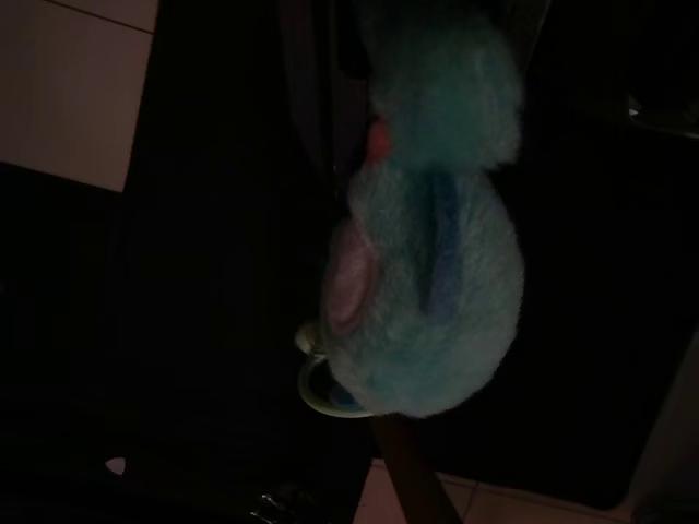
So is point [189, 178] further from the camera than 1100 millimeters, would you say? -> no
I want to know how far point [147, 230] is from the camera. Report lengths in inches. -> About 26.8 inches from the camera.
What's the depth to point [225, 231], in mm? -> Maybe 678 millimeters.
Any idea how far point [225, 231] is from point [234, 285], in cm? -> I'd say 8.8 centimeters.
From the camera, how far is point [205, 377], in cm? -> Depth: 74.3 centimeters.
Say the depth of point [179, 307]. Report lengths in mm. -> Around 706 millimeters.
